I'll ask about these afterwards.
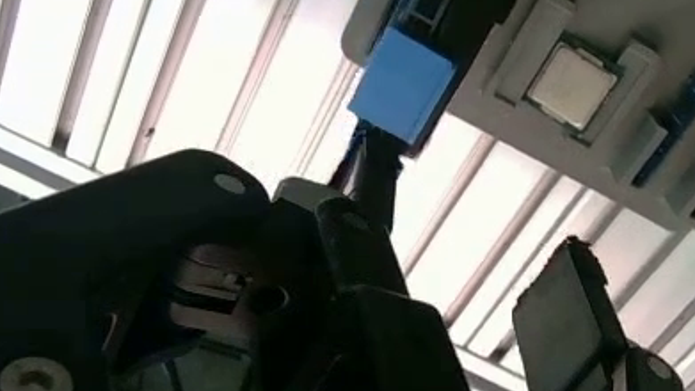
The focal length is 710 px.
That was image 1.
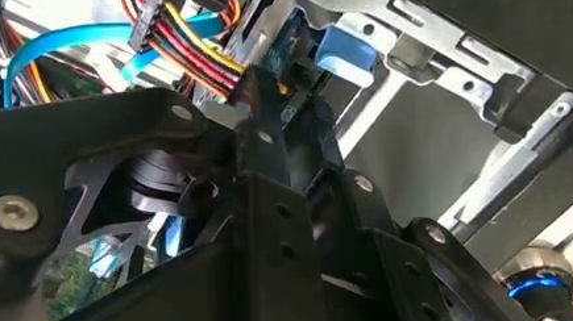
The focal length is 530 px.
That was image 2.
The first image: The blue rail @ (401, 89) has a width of 2.5 cm.
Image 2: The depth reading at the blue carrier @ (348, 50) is 14.4 cm.
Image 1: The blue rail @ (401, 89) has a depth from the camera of 19.3 cm.
